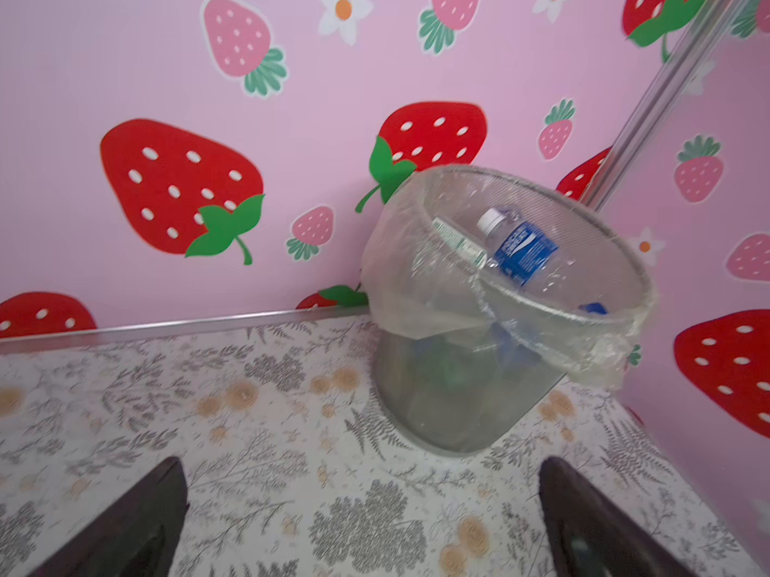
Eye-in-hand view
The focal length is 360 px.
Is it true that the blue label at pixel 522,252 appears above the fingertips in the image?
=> yes
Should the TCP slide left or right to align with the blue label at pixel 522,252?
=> right
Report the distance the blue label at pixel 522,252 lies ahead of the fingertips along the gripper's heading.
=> roughly 32.3 centimetres
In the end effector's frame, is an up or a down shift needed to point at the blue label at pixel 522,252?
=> down
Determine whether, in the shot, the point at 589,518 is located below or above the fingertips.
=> below
